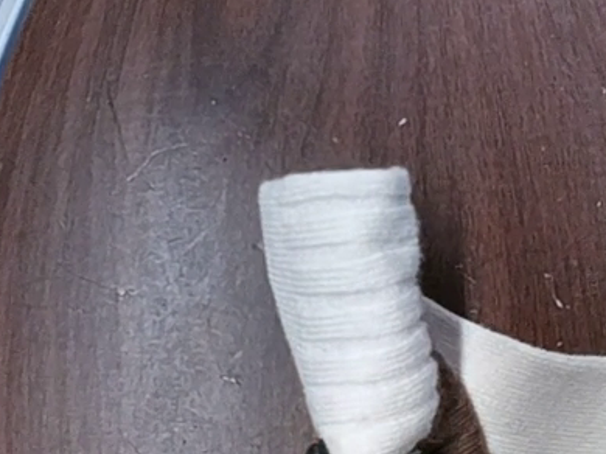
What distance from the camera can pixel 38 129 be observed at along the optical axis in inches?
5.56

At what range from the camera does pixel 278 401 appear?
0.111 metres

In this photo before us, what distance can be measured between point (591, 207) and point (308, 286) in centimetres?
8.1

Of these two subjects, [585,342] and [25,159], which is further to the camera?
[25,159]

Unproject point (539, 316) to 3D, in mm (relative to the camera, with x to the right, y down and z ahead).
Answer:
(54, 21, 112)

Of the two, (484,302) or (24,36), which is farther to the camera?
(24,36)

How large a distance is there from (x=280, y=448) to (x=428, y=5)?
0.127m

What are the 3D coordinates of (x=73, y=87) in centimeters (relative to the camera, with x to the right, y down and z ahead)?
(-7.0, -4.0, 14.5)

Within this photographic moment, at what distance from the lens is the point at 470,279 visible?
0.117 metres

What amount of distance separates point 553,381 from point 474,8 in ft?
0.355

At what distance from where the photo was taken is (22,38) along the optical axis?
15.5cm

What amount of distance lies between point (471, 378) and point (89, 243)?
0.096m

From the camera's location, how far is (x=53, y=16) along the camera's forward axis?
0.515 ft

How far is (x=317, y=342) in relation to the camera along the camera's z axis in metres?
0.085

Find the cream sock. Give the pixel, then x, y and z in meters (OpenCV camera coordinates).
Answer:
(342,297), at (0.006, 0.011, 0.083)

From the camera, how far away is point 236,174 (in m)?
0.131

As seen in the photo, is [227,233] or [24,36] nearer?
[227,233]

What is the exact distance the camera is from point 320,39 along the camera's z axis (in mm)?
143
